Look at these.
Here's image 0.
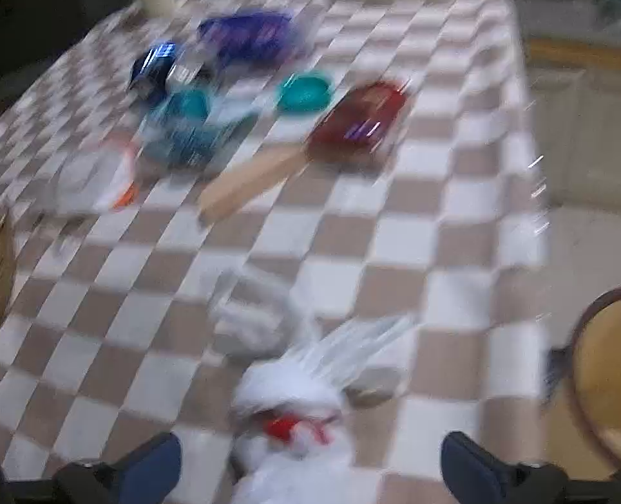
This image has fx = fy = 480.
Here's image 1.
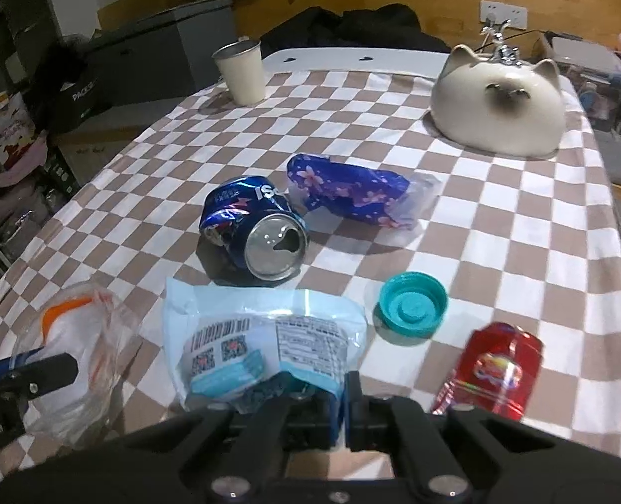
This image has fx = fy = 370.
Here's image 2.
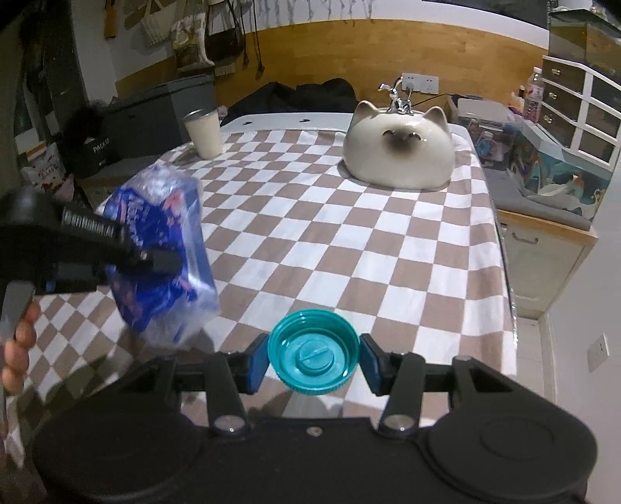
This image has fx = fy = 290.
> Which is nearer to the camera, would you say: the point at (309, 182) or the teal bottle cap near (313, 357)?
teal bottle cap near (313, 357)
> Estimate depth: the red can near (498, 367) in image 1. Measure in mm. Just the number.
190
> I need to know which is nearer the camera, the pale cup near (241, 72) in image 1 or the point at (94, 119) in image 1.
pale cup near (241, 72) in image 1
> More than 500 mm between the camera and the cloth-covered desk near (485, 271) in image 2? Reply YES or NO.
NO.
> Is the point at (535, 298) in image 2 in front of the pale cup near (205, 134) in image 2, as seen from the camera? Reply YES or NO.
NO.
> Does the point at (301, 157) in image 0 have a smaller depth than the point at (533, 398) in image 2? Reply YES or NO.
NO.
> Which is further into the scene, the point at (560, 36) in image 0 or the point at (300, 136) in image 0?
point at (560, 36) in image 0
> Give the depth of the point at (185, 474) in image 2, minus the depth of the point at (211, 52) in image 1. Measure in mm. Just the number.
-1278
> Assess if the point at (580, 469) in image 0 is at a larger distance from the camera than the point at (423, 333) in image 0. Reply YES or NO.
YES.
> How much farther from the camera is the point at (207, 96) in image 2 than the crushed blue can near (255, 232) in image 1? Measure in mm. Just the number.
997
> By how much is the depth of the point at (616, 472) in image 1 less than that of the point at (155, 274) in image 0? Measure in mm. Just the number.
270
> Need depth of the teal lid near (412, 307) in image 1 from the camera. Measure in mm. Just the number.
256
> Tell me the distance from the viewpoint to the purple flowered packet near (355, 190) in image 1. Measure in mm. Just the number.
292
